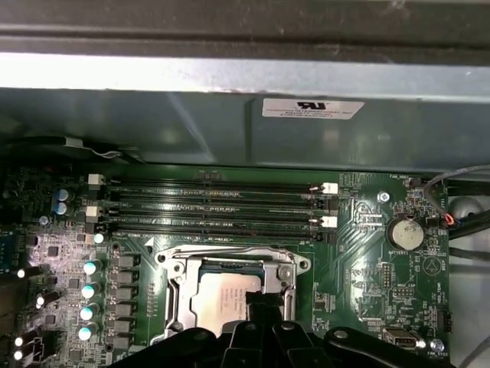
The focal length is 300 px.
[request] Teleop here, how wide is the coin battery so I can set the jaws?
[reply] My estimate is 0.9 inches.
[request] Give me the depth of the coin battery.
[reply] Close to 7.6 inches.
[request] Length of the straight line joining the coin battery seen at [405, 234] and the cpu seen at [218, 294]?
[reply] Roughly 5.0 inches.
